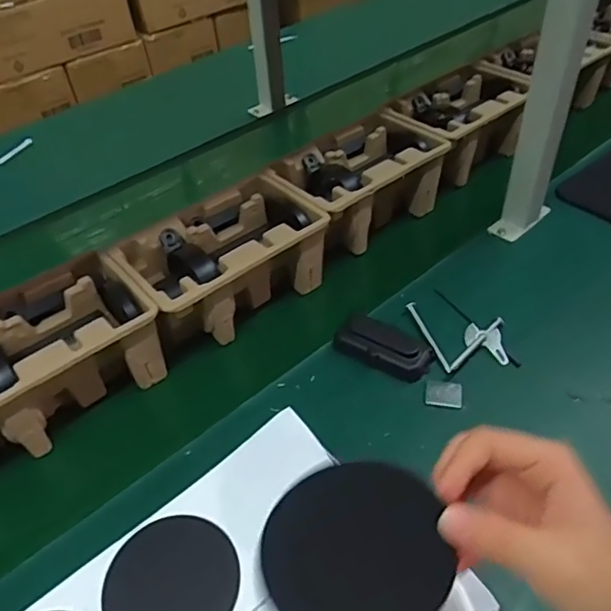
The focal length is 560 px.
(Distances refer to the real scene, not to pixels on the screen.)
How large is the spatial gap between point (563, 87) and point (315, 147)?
0.32m

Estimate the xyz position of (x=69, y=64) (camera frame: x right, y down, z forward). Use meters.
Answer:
(-0.707, -0.721, 1.682)

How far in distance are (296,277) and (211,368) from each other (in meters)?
0.16

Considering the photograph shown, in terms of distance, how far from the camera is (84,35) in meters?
1.68

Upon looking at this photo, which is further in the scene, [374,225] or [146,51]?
[146,51]

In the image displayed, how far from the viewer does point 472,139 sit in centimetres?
82.8

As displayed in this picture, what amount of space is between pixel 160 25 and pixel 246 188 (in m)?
1.37

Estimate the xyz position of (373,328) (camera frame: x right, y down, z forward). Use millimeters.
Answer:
(80, 27, 661)

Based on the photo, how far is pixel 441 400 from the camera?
1.922 feet

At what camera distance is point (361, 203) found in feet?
2.35

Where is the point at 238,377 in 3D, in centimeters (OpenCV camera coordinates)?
(-8.2, 8.7, 68.4)

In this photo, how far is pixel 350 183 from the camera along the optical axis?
737 mm

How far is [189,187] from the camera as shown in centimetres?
211.2

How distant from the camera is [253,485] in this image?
0.43 meters

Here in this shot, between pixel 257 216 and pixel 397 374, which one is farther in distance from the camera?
pixel 257 216

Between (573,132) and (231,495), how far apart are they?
3.501 feet

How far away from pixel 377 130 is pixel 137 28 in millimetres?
1304

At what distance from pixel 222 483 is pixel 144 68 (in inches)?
69.15

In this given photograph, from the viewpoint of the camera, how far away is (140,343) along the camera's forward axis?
59.2 cm

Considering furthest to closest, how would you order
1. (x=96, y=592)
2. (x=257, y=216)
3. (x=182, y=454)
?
(x=257, y=216) > (x=182, y=454) > (x=96, y=592)

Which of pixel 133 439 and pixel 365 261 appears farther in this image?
pixel 365 261

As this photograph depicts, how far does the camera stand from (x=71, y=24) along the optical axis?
1629 millimetres

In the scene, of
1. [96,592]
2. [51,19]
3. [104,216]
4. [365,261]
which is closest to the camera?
[96,592]
